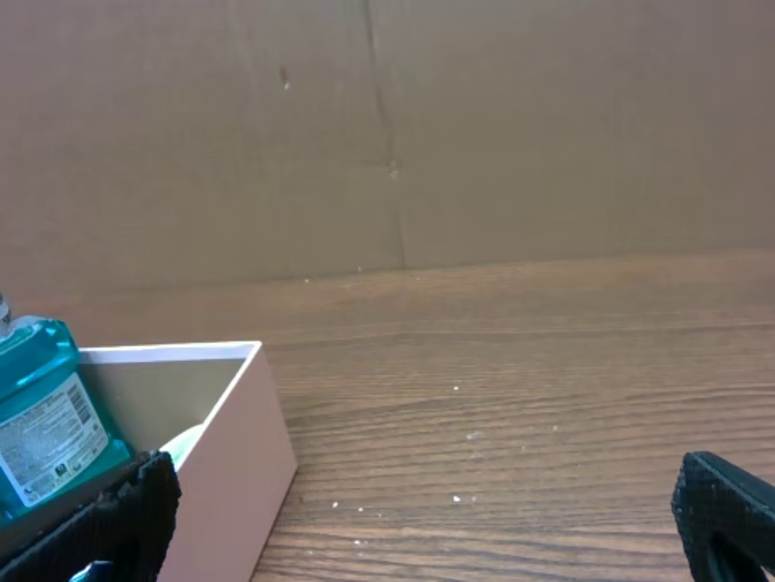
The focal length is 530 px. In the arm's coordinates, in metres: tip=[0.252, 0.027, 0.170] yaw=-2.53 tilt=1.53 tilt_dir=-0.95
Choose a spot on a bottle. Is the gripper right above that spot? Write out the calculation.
Bottle: pixel (0, 396)
Going straight down, the gripper lands: below the image
Offset right in the image ≈ -0.235 m
Offset up in the image ≈ 0.151 m
Image right, in the arm's axes = (cos(yaw), sin(yaw)) = (cos(-2.53), sin(-2.53)) = (-0.819, -0.574)
Image up, in the arm's axes = (-sin(yaw), cos(yaw)) = (0.574, -0.819)
Move = offset right × image right + offset up × image up = -0.235 × (-0.819, -0.574) + 0.151 × (0.574, -0.819) = (0.279, 0.011) m
Target = tip + move = (0.252, 0.027) + (0.279, 0.011) = (0.531, 0.038) m
Distance to move = √(0.279² + 0.011²) = 0.279 m
Lined up (within 0.02 m)? 0.279 ≥ 0.02, so no
